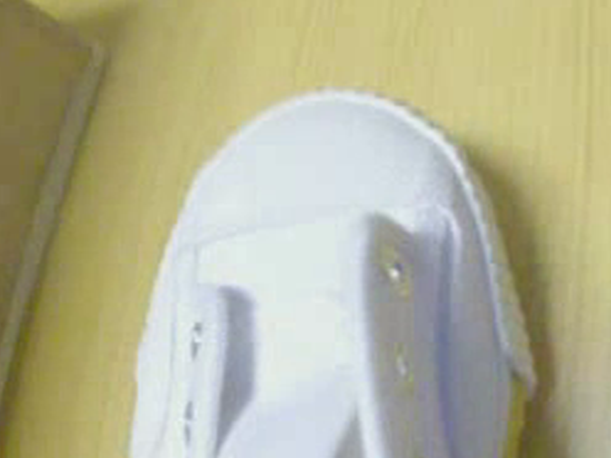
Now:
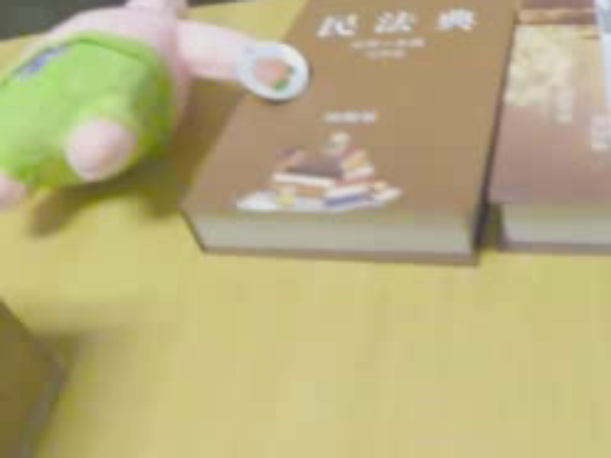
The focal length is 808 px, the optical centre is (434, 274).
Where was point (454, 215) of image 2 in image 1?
out of view
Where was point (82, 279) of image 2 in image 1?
out of view
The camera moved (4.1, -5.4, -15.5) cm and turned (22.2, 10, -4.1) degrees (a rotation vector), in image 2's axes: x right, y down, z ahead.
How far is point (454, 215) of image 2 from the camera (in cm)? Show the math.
In image 1: out of view, so can't triangulate
Estimated depth: about 41.0 cm
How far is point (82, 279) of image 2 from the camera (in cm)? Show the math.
In image 1: out of view, so can't triangulate
Estimated depth: about 47.3 cm
